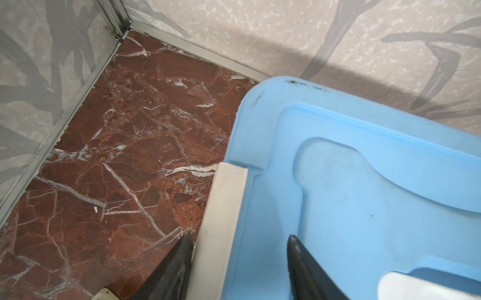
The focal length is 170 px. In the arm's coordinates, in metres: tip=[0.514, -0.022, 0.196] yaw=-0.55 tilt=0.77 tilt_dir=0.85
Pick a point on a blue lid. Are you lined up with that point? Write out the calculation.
Blue lid: at (364, 177)
Spot straight below the gripper: (238, 246)
Error right in the picture ≈ 0.090 m
Error up in the picture ≈ 0.037 m
Picture right, in the arm's axes = (cos(yaw), sin(yaw)) = (cos(-0.55), sin(-0.55)) = (0.853, -0.523)
Picture up, in the arm's axes = (-sin(yaw), cos(yaw)) = (0.523, 0.853)
Move = error right · picture right + error up · picture up = 0.090 · (0.853, -0.523) + 0.037 · (0.523, 0.853) = (0.096, -0.016) m
New position = tip + move = (0.514, -0.022) + (0.096, -0.016) = (0.610, -0.038) m
Length of the move = √(0.096² + (-0.016)²) = 0.097 m
Lined up (within 0.02 m)? 0.097 ≥ 0.02, so no
